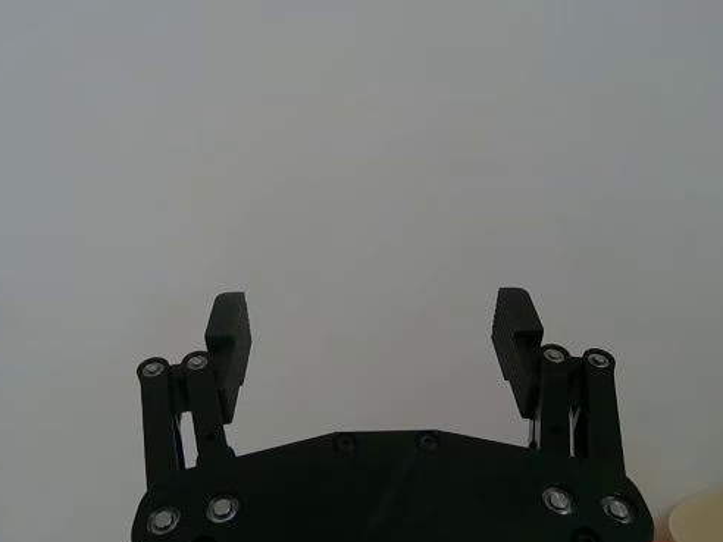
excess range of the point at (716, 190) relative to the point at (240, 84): 0.137 metres
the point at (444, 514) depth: 0.109 metres
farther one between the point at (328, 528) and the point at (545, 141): the point at (545, 141)
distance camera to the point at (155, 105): 0.331 metres
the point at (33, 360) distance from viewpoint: 0.326 metres
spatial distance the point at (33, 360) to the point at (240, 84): 0.200 metres
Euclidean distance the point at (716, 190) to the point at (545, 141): 0.177 metres
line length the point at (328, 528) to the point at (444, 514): 0.022 metres
